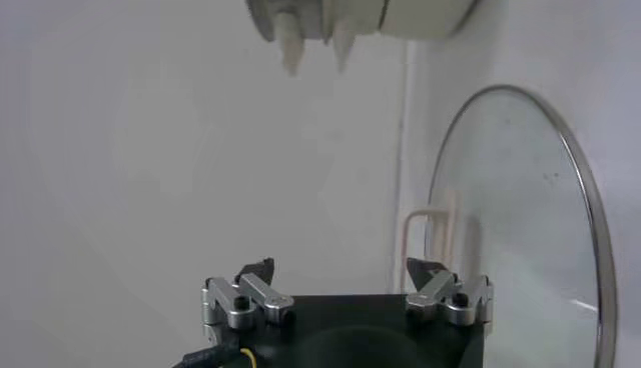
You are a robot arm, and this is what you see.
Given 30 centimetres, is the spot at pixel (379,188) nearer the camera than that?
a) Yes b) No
b) No
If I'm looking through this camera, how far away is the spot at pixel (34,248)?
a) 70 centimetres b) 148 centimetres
a) 70 centimetres
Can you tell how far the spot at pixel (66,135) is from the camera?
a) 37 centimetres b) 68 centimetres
b) 68 centimetres
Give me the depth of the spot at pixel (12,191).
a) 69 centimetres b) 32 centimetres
a) 69 centimetres
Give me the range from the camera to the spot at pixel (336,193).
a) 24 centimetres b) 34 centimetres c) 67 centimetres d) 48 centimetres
c) 67 centimetres
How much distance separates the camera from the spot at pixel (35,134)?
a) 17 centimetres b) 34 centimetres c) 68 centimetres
c) 68 centimetres
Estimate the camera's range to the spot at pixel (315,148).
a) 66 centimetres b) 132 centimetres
a) 66 centimetres
